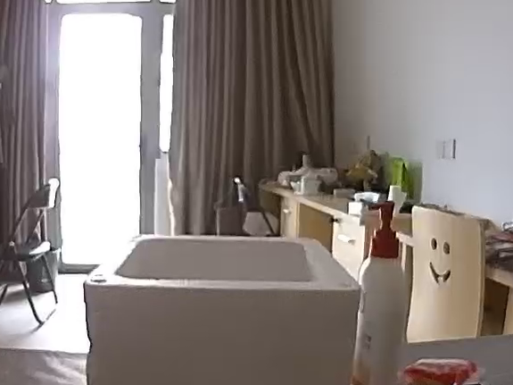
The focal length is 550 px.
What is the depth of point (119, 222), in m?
4.076
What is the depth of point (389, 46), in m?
2.917
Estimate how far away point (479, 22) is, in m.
2.004
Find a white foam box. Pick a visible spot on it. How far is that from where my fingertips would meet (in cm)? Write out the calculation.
Where the fingertips would meet: at (209, 373), depth ≈ 13.1 cm
White foam box: at (219, 342), depth ≈ 33.0 cm
Forward = object depth - fingertip depth = 33.0 - 13.1 = 19.9 cm
Right of the fingertips ≈ 0.5 cm
Down from the fingertips ≈ 3.4 cm
Straight-line distance = √(forward² + right² + down²) = √(19.9² + 0.5² + 3.4²) = 20.2 cm
